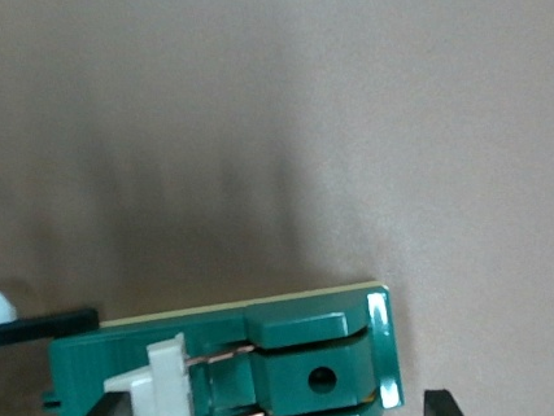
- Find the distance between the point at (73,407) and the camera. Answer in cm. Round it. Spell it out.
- seventeen centimetres
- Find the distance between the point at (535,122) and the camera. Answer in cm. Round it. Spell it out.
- twenty centimetres
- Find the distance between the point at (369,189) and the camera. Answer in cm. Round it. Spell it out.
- twenty centimetres
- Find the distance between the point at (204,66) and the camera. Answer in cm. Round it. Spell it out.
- twenty-one centimetres
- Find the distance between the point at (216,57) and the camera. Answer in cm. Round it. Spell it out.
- twenty-one centimetres
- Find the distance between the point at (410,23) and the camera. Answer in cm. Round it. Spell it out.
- twenty-one centimetres
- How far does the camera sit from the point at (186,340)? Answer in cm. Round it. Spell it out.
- seventeen centimetres
